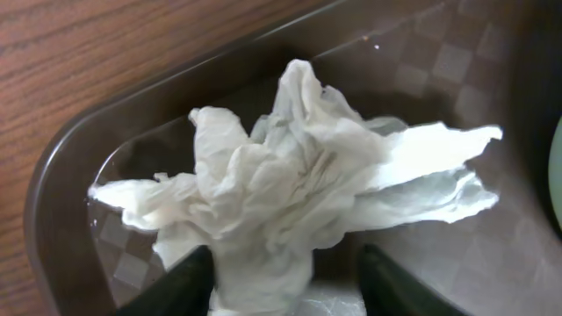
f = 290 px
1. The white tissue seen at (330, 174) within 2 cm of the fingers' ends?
No.
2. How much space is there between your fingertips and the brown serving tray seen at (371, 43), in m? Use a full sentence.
The brown serving tray seen at (371, 43) is located 0.090 m from the end effector's fingertips.
